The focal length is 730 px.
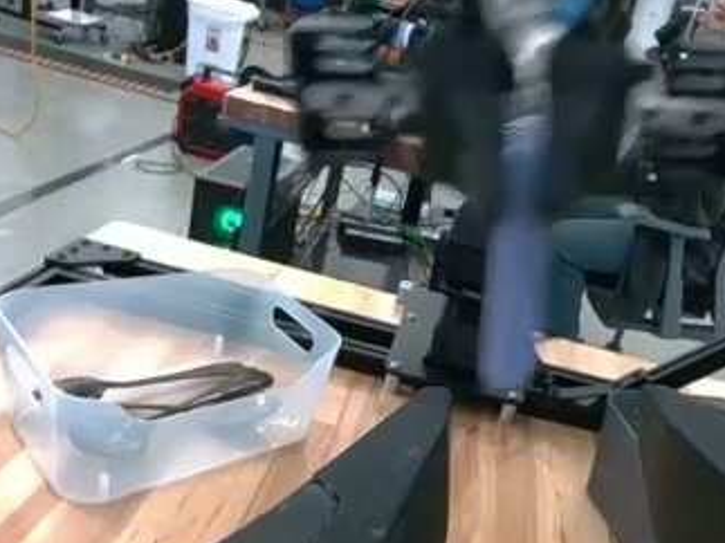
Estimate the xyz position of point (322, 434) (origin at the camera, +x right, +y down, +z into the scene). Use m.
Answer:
(-0.029, 0.126, 0.569)

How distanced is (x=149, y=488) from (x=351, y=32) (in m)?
0.325

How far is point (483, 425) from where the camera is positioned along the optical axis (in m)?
0.617

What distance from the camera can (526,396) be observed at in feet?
2.098

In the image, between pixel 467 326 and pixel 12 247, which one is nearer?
pixel 467 326

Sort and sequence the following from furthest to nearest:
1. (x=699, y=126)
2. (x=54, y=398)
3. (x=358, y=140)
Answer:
(x=54, y=398) > (x=358, y=140) > (x=699, y=126)

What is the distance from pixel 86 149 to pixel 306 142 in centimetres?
369.6

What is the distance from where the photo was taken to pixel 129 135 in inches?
160.08

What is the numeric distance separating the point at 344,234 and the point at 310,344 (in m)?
2.057

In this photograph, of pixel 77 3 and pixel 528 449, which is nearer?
pixel 528 449

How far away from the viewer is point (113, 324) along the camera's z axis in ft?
1.993

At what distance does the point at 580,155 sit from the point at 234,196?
1.966m

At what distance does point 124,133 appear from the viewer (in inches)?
161.39

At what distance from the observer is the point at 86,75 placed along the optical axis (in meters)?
5.021

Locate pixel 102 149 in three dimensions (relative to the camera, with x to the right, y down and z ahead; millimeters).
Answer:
(-1237, -589, 3797)

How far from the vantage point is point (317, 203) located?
259.0 centimetres

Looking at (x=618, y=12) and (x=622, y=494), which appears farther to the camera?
(x=622, y=494)

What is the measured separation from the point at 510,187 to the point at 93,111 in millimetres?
4483

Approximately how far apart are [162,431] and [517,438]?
29.0cm

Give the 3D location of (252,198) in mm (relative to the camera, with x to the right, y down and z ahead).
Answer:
(-259, -177, 1855)

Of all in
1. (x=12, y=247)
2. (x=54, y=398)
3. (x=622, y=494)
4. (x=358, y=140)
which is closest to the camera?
(x=358, y=140)

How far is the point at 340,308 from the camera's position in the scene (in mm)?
736

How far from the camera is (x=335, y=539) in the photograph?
2.46 inches
